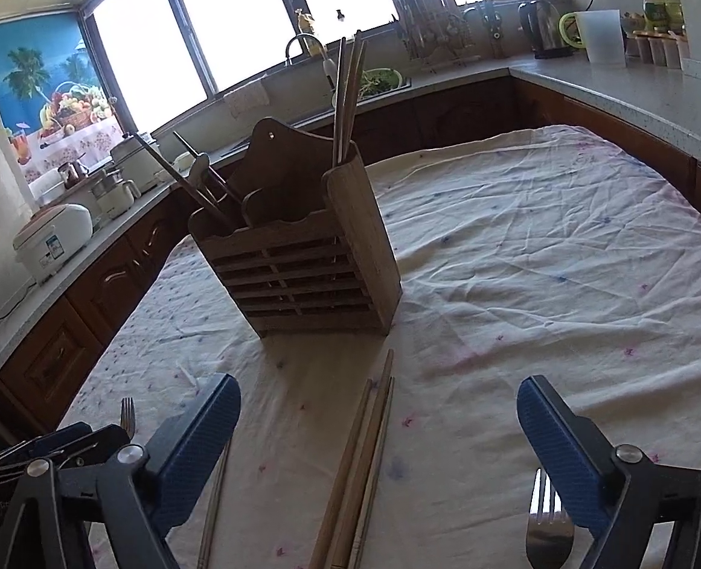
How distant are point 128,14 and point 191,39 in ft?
1.921

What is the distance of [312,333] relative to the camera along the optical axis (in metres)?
0.341

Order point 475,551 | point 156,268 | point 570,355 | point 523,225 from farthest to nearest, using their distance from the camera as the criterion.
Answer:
point 156,268
point 523,225
point 570,355
point 475,551

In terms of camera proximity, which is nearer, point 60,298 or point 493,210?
point 493,210

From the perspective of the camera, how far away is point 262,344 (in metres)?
0.358

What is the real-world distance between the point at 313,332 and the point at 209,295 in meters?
0.218

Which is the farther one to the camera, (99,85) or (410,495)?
(99,85)

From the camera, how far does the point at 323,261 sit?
28.1 cm

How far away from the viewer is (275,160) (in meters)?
0.307

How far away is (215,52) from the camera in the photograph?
1.756 metres

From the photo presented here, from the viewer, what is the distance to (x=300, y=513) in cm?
19.8

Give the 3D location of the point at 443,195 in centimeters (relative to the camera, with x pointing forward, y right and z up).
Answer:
(46.9, 12.1, 11.7)

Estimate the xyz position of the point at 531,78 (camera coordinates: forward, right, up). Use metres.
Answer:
(0.824, 0.493, 0.572)

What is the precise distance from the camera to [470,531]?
0.505 feet

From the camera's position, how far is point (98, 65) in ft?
5.679

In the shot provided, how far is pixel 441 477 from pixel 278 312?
0.208 m

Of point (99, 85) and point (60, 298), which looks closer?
point (60, 298)

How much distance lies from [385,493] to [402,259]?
0.238 metres

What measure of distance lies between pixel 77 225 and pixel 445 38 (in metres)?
1.660

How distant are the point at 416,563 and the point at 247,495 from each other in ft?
0.408

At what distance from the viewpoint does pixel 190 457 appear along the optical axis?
0.256ft

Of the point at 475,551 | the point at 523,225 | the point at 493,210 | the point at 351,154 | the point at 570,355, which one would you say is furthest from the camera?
the point at 493,210

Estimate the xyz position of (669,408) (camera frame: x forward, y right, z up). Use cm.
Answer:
(14.7, 18.3, -7.5)
